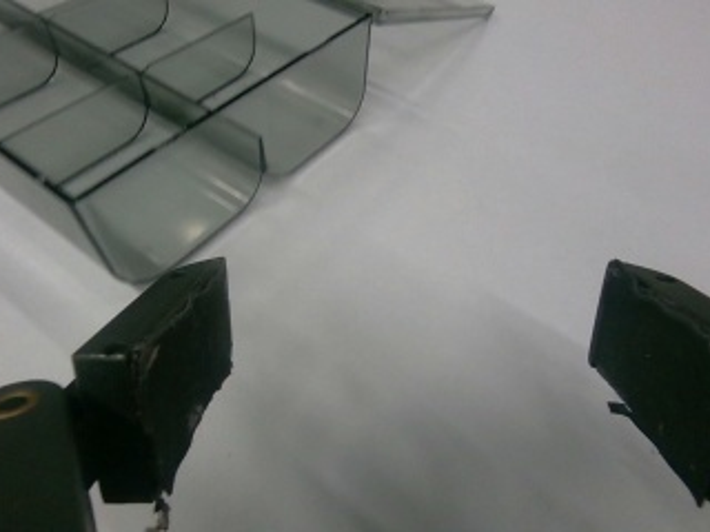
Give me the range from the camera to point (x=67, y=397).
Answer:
About 6.2 centimeters
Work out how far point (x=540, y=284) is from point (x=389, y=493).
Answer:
About 8.4 centimeters
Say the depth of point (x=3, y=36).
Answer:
About 22.8 centimeters
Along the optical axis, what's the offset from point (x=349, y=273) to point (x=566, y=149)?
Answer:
About 4.4 centimeters
